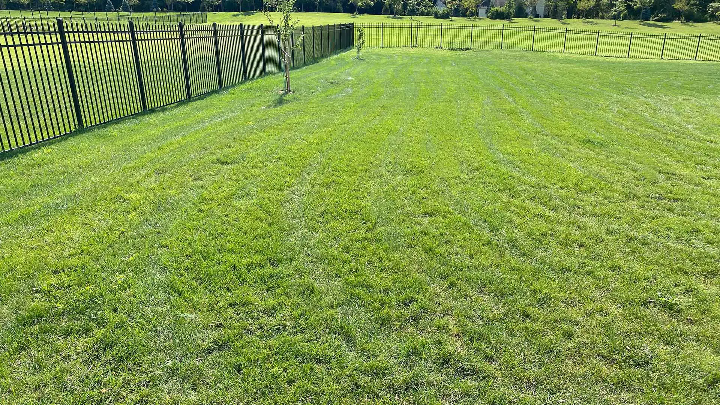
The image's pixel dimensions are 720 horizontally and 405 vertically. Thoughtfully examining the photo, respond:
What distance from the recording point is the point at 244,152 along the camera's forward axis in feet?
20.6

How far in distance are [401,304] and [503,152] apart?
4.47 metres

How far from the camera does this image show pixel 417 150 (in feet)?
21.8

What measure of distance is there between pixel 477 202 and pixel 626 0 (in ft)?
226

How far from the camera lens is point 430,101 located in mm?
10531

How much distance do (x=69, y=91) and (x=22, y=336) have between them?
1073 centimetres

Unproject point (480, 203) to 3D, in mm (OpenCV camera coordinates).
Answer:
(1494, 12, 4805)

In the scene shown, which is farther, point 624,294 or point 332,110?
point 332,110

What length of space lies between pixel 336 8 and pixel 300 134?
7377 centimetres

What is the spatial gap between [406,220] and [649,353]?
240cm

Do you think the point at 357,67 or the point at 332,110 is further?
the point at 357,67

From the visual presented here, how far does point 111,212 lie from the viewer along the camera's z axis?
4316 millimetres

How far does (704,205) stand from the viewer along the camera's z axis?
4840 mm

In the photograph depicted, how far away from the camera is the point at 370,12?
225 feet

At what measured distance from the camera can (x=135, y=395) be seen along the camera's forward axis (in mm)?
2303

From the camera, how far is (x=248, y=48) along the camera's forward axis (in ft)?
42.0

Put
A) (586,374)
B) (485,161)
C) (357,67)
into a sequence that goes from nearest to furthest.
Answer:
(586,374), (485,161), (357,67)

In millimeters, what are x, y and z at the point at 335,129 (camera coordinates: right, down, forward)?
(-490, -1464, 7719)

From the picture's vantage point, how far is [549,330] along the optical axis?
285cm

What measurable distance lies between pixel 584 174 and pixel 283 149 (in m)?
4.72

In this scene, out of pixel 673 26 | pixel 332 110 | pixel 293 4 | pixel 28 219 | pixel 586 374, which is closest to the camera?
pixel 586 374

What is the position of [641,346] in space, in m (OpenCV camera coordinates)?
(1.98, 1.02, 2.72)
